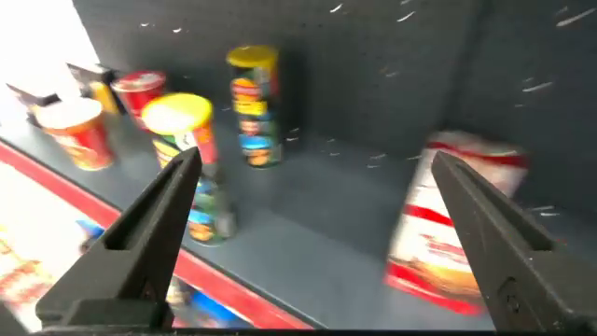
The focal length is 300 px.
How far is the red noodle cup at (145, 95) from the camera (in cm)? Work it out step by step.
Real span ~ 8.3 cm
Edge pixels: (127, 108), (165, 81)
Apparent span = sqrt((165 - 127)**2 + (108 - 81)**2) = 47 px
Depth = focal length * real span / apparent span = 300 * 8.3 / 47 = 53.0 cm
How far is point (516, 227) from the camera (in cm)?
8.4
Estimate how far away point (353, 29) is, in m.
0.432
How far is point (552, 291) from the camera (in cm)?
6.4
